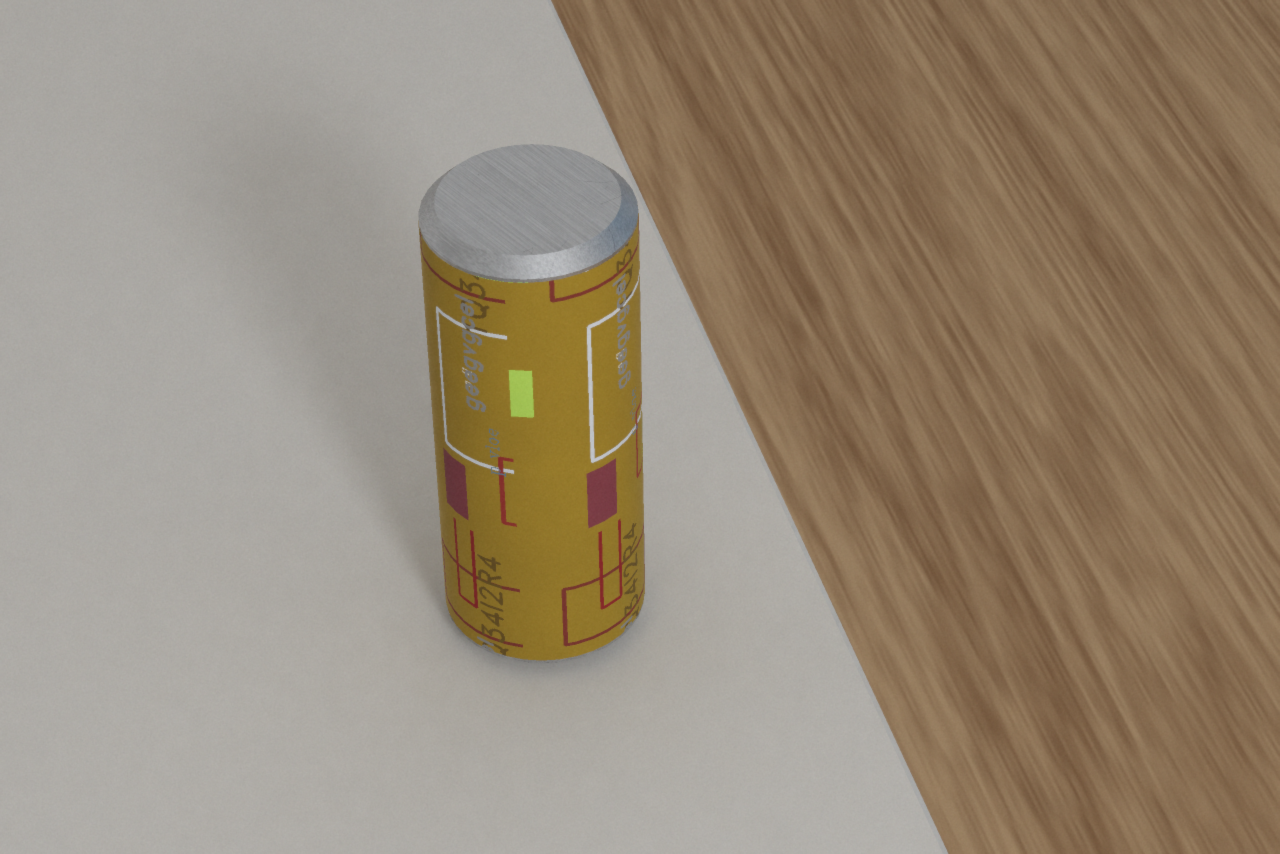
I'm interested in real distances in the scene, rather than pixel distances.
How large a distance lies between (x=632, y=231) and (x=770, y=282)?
1228 mm

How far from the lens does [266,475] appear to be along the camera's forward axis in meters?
0.888

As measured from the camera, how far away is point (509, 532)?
796mm

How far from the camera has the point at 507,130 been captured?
101.5 cm

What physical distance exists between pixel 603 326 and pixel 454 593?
0.335 ft

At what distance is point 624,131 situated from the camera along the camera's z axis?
2107 millimetres

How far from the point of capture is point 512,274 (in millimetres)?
743

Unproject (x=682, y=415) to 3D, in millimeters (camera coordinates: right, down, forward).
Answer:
(12, -3, 906)

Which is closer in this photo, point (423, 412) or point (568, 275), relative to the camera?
point (568, 275)

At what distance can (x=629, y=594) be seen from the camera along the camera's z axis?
0.826 meters

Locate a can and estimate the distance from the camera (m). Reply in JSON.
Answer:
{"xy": [536, 399], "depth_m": 0.767}

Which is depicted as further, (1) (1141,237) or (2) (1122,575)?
(1) (1141,237)

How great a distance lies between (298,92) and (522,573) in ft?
0.929

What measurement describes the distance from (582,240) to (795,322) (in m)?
1.208

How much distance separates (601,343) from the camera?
2.505 ft

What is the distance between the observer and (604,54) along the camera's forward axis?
7.144ft

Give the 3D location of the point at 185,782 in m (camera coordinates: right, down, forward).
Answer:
(-0.115, 0.090, 0.799)

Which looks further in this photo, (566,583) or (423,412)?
(423,412)
